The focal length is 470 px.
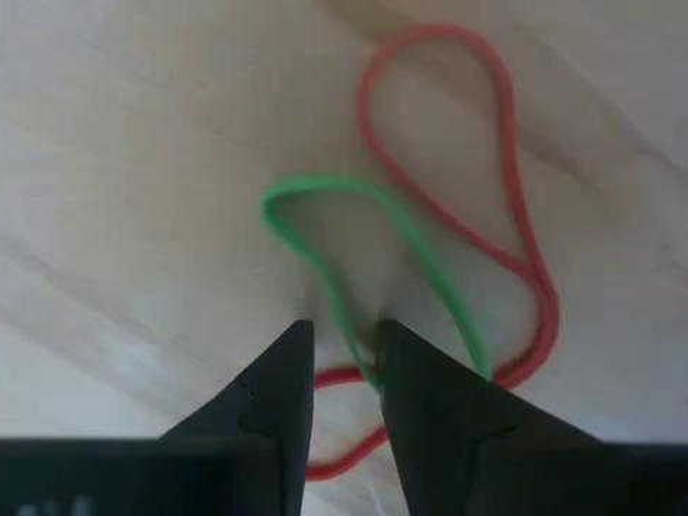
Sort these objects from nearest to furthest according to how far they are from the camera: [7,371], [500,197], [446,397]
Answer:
[446,397], [500,197], [7,371]

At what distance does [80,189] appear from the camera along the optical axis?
0.302ft

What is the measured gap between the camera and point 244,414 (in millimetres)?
59

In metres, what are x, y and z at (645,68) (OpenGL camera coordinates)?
(0.051, 0.033, -0.084)

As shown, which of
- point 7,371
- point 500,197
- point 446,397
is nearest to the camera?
point 446,397

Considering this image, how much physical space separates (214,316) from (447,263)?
54 mm

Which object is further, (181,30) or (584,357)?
(584,357)

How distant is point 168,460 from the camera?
3.3cm

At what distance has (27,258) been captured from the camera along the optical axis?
0.099 meters

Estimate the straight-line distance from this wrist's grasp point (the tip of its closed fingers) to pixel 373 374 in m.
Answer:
0.011

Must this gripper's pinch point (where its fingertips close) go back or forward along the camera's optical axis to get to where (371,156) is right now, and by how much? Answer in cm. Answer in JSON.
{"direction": "back", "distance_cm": 2.0}

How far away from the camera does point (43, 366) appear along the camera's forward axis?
114 mm

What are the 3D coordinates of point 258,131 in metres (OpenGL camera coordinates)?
(-0.016, 0.024, -0.088)

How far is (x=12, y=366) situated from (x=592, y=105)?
144 millimetres

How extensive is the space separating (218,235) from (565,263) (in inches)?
2.87

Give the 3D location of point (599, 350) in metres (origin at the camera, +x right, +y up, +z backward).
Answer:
(0.058, -0.021, -0.112)

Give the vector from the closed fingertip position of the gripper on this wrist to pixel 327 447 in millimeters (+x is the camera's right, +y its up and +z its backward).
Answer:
(-6, -32, -16)

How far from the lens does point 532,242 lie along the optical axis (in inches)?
3.85

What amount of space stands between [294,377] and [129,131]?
5.7 centimetres

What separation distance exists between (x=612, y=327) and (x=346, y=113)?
0.076m

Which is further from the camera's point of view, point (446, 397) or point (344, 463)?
point (344, 463)

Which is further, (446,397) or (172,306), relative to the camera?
(172,306)

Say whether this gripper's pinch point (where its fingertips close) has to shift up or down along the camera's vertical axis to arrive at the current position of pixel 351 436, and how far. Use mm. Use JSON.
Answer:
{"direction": "down", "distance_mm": 29}

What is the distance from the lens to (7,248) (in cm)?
9.8

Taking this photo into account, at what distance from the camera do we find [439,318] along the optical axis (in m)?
0.107

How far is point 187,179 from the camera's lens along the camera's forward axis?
0.301 ft

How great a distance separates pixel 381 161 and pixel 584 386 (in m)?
0.076
